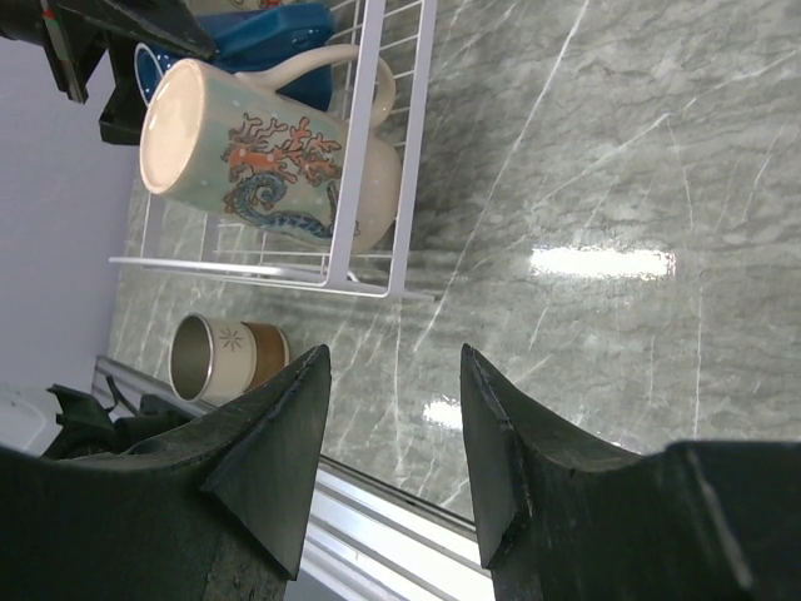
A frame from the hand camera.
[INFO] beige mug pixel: 263,162
